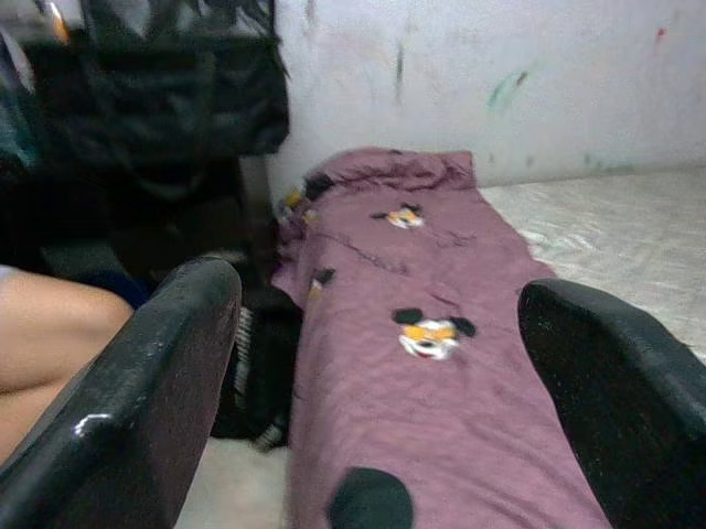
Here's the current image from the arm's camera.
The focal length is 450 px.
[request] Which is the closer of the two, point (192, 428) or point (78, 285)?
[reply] point (192, 428)
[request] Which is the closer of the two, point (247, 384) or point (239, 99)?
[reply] point (239, 99)
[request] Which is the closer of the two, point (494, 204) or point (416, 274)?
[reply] point (416, 274)
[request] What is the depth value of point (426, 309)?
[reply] ~77.6cm
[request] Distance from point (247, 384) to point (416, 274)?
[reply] ~46.4cm
